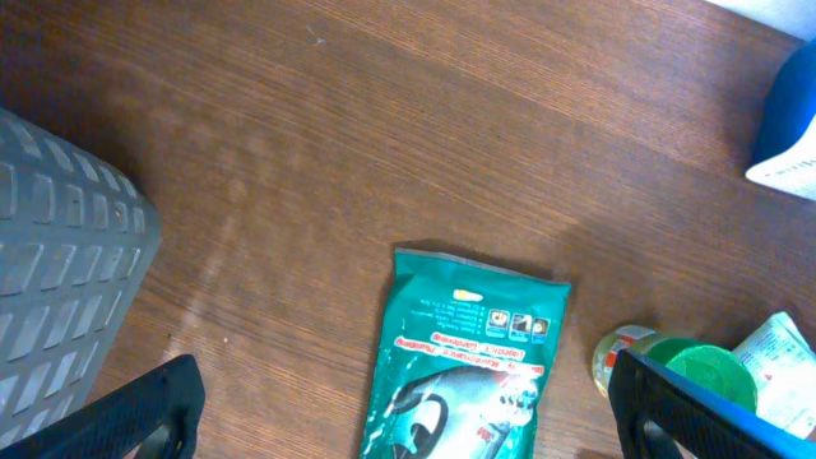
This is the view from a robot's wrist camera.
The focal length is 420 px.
In a vertically flipped version of this photo, is the green-lidded jar on the left or right? Answer: Right.
If the robot shifts sideways to the camera's right, does it go toward or away from the green-lidded jar? Answer: Toward.
When the white packet at pixel x=774, y=352 and the green packet at pixel x=474, y=314 are slid together sideways, which edge of the white packet at pixel x=774, y=352 makes contact, right or left? Answer: Left.
